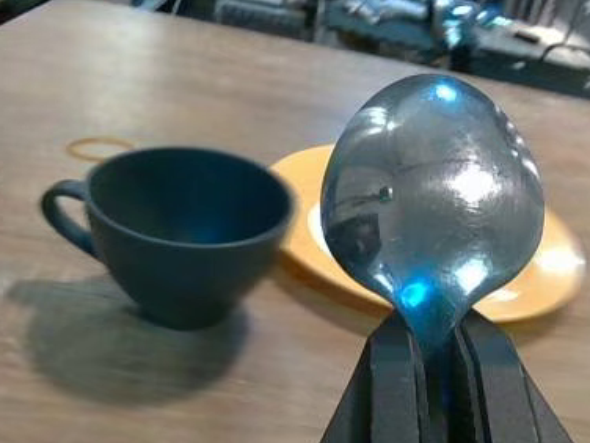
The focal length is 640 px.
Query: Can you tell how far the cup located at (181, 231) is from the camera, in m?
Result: Approximately 0.338 meters
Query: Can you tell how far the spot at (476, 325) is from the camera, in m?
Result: Approximately 0.092 meters
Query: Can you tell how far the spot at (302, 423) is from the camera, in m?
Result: Approximately 0.278 meters
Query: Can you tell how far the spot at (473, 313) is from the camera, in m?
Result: Approximately 0.100 meters
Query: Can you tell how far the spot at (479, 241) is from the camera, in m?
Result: Approximately 0.111 meters
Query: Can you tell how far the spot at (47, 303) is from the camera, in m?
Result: Approximately 0.322 meters
